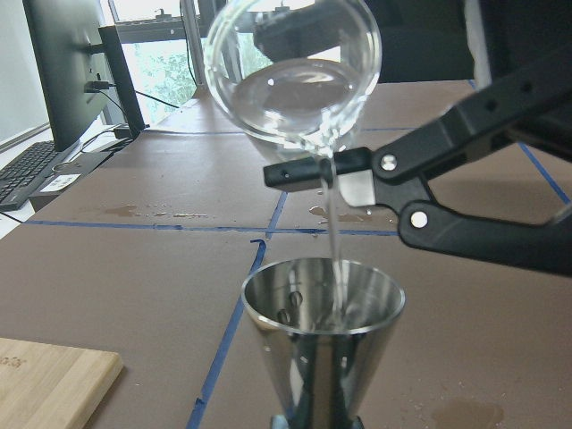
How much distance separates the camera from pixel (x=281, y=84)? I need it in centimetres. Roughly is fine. 14 cm
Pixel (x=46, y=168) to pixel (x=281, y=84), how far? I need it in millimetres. 1123 mm
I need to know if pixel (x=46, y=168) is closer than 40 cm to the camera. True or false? false
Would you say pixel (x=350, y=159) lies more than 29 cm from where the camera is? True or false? false
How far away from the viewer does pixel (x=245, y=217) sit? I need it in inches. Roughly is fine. 24 in
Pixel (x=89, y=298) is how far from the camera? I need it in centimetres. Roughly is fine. 48 cm
